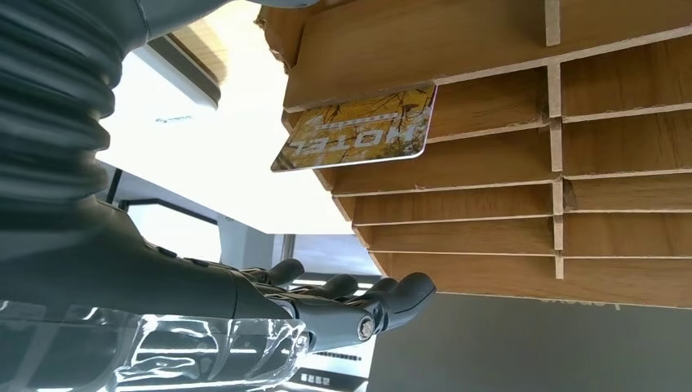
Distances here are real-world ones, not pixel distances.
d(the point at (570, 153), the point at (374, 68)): 7cm
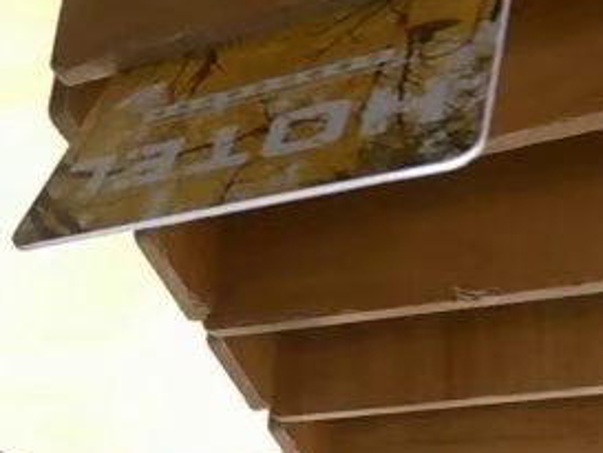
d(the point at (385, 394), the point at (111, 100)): 7cm
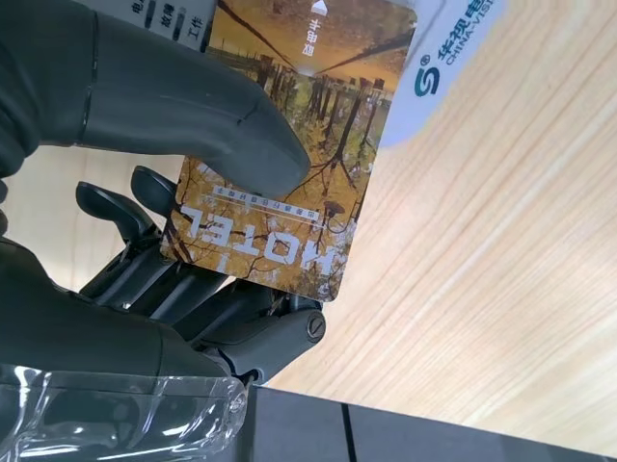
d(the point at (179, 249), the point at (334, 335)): 22cm
